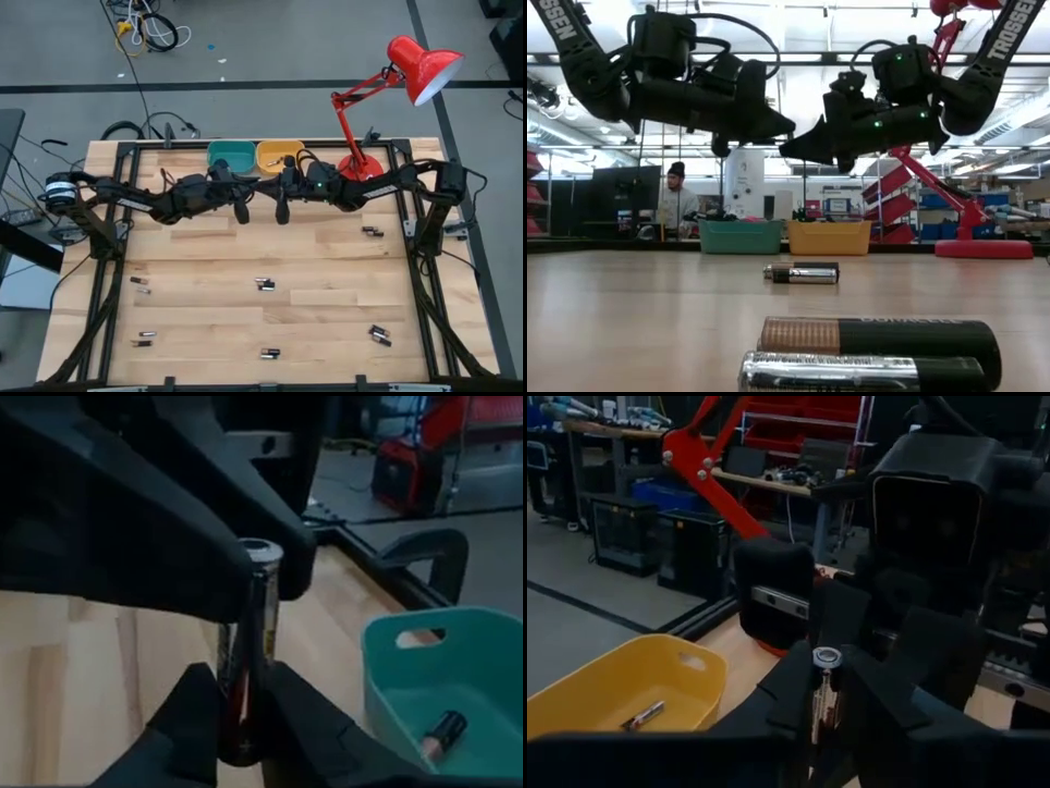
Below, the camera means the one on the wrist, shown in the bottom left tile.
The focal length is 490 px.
Quick one: depth of the upright battery at (249, 653), in inches?
Answer:
3.4 inches
From this vantage point, how far off is the spot at pixel (341, 472), in inches?
Answer:
150.6 inches
how far away is the spot at pixel (385, 451) from the camera in this shot
Answer in inches.
Answer:
127.6 inches
depth of the spot at pixel (311, 522)
Answer in inches.
Answer:
22.4 inches
What's the distance from my viewpoint to the spot at pixel (237, 579), in inches?
Answer:
3.1 inches
Which of the spot at pixel (462, 730) and the spot at pixel (497, 550) is at the greater distance from the camera?
Answer:
the spot at pixel (497, 550)
In this image, is the spot at pixel (175, 398) over 3 inches away from the camera? Write 1 for yes and 0 for no.
Answer:
1
How far apart, point to point, are the spot at pixel (237, 579) and the upright battery at (249, 653), in inches?
Answer:
0.6 inches
